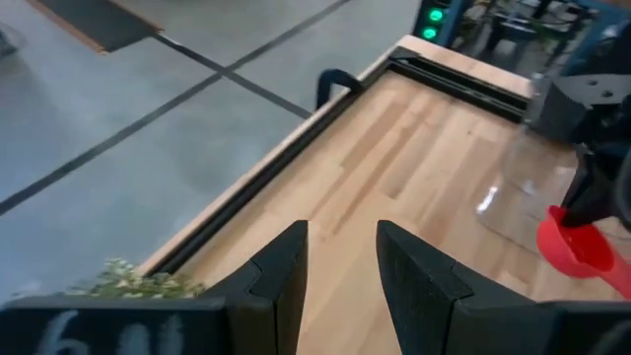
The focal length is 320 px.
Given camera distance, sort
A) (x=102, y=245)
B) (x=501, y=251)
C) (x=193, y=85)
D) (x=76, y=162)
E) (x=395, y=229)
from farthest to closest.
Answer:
(x=193, y=85), (x=76, y=162), (x=102, y=245), (x=501, y=251), (x=395, y=229)

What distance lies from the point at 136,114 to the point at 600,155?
2.101 m

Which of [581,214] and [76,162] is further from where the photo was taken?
[76,162]

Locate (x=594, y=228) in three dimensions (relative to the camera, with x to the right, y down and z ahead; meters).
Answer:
(0.247, 0.043, 0.282)

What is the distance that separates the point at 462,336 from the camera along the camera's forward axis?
0.057 metres

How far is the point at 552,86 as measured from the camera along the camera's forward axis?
0.796ft

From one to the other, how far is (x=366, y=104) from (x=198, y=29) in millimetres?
2352

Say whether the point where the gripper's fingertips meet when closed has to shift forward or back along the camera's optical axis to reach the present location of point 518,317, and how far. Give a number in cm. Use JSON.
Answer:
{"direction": "back", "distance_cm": 6.6}

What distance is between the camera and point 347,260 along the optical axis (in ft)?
1.480

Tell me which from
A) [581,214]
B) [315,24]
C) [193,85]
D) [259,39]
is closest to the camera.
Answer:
[581,214]

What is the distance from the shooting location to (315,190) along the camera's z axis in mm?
523

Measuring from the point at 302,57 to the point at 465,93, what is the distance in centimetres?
184.6

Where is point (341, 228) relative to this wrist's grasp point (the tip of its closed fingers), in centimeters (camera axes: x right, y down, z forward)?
(2.6, 5.3, 37.4)

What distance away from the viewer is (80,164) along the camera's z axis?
162.5 centimetres

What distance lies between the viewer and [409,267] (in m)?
0.078

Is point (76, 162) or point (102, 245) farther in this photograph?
point (76, 162)

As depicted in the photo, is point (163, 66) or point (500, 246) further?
point (163, 66)

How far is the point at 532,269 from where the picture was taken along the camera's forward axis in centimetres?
45.7

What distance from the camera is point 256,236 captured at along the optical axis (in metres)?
0.468

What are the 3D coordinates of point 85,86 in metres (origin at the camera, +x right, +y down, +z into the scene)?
(-1.474, -0.597, 2.006)

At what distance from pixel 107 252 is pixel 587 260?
5.090ft

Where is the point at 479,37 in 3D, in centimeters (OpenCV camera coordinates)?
(108.7, -95.4, 212.3)

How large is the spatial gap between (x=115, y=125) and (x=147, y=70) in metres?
0.545

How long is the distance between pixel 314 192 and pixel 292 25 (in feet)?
8.150

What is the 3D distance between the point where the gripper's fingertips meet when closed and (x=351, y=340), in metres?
0.330

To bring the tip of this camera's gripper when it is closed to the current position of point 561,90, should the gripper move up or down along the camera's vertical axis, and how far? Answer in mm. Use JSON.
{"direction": "up", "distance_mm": 85}

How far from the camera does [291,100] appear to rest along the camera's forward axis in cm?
201.6
